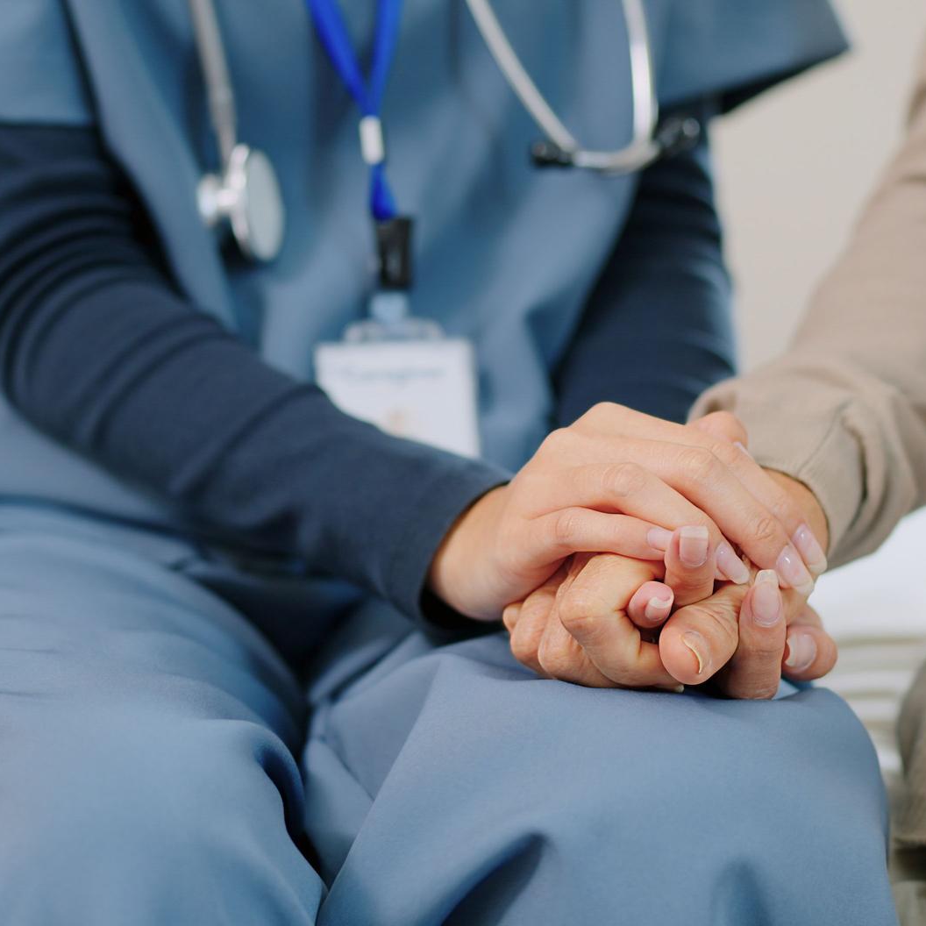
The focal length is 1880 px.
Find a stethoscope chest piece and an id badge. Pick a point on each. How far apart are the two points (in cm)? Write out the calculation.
Stethoscope chest piece: pixel (245, 203), depth ≈ 83.4 cm
Id badge: pixel (406, 386), depth ≈ 85.7 cm
Difference across the image ≈ 10.6 cm
Depth difference = 85.7 - 83.4 = 2.3 cm
Straight-line distance = √(difference across the image² + depth difference²) = √(10.6² + 2.3²) = 10.8 cm
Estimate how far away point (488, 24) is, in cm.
87.5
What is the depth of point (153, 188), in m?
0.828
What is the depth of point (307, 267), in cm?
88.0
